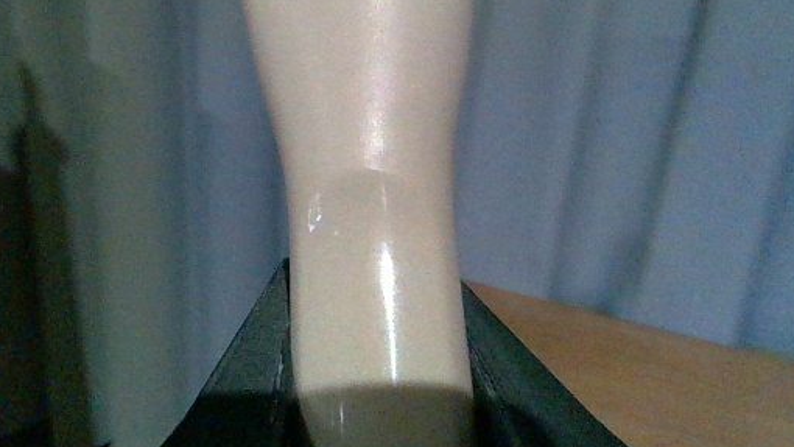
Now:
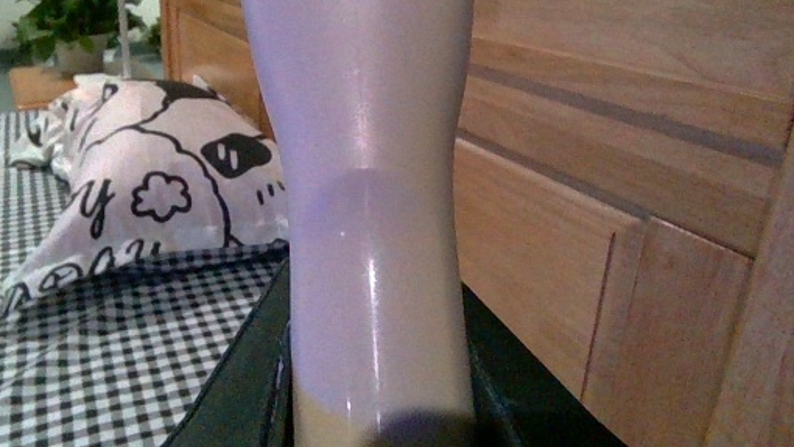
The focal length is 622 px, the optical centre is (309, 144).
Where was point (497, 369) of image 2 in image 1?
on the gripper
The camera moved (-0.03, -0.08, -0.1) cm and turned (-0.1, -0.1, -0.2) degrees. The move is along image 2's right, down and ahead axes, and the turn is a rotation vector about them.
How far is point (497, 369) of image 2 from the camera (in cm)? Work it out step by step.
Same point in image 1: it moves with the camera, so can't triangulate
Estimated depth ~ 7.3 cm
